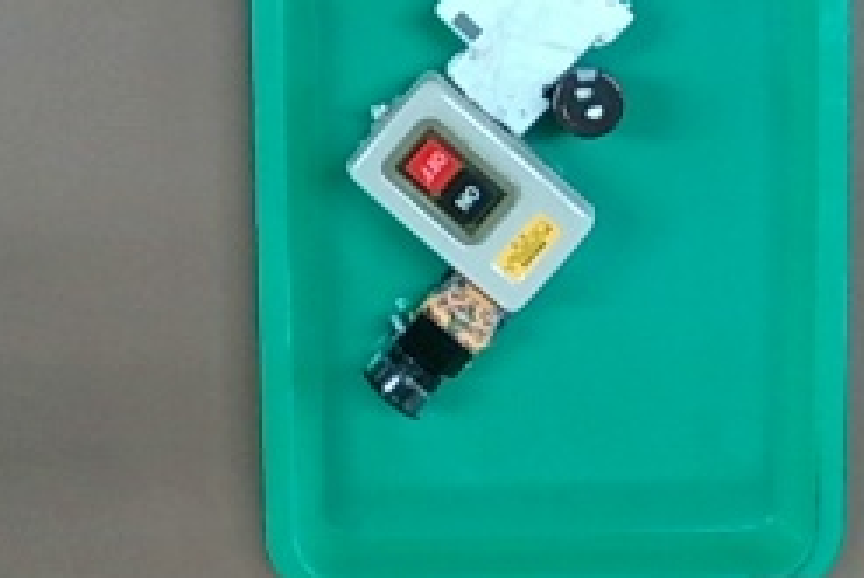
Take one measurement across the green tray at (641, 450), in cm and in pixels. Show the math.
Physical span ≈ 26.1 cm
Edge pixels: (259, 245), (843, 237)
Span in pixels = √((843 - 259)² + (245 - 237)²) = 584 px
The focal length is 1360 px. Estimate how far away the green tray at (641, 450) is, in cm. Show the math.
Distance from the camera = focal length · physical span / span in pixels = 1360 · 26.1 / 584 = 60.8 cm
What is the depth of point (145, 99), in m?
0.626
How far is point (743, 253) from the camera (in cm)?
63.0
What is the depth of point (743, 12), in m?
0.620
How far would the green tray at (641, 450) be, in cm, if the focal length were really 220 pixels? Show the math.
Distance from the camera = focal length · physical span / span in pixels = 220 · 26.1 / 584 = 9.8 cm
